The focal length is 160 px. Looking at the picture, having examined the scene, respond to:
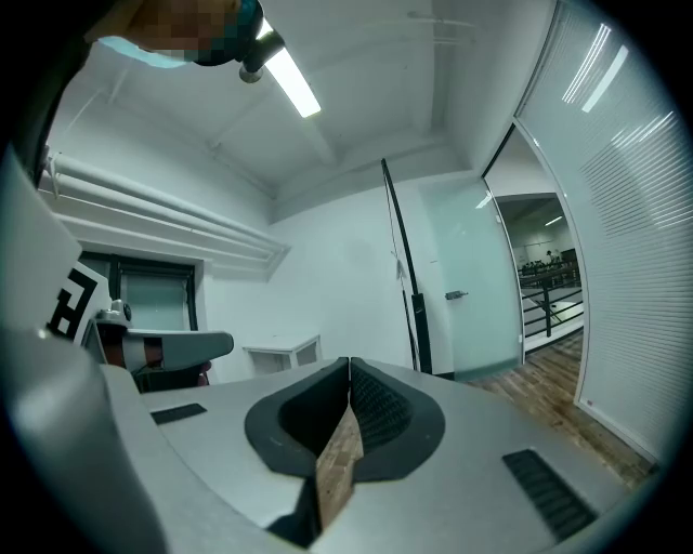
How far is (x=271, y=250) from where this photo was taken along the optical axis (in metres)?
2.393

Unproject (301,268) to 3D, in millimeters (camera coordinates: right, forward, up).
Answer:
(-658, 2285, 126)

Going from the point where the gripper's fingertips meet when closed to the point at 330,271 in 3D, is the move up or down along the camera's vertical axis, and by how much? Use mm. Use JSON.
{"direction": "up", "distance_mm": 140}

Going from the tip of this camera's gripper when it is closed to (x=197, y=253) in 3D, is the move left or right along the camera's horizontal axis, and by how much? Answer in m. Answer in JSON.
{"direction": "left", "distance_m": 1.670}

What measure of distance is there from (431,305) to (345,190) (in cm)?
196.5

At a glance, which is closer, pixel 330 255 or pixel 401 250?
pixel 401 250

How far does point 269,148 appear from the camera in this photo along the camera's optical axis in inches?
74.69

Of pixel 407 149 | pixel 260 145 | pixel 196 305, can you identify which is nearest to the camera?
pixel 196 305

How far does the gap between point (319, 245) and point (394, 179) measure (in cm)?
141.0

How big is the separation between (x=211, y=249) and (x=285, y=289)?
1.136m

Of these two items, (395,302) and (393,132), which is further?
(393,132)

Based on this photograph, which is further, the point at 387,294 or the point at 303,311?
the point at 303,311

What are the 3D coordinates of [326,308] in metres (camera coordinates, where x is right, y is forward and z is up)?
(-0.278, 2.116, -0.412)

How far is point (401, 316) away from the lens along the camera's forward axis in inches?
71.46

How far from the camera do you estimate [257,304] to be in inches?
86.09

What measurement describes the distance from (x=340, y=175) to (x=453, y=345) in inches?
111.05

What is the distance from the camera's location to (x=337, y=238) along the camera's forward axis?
2146 millimetres

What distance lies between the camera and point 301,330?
87.24 inches

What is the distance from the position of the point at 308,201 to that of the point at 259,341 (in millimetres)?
2219

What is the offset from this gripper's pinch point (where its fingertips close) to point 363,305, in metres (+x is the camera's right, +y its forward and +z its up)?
(0.198, 1.861, -0.289)

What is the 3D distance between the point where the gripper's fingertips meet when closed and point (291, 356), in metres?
1.729

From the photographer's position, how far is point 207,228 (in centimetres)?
131.8

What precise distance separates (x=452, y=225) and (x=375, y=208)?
975mm

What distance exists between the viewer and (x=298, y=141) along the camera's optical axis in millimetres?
1922

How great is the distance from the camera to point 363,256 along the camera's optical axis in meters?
2.012

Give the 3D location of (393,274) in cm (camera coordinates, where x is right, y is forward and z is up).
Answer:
(54.0, 187.7, 3.9)

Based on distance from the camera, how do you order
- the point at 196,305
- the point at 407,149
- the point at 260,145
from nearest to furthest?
the point at 196,305 → the point at 260,145 → the point at 407,149
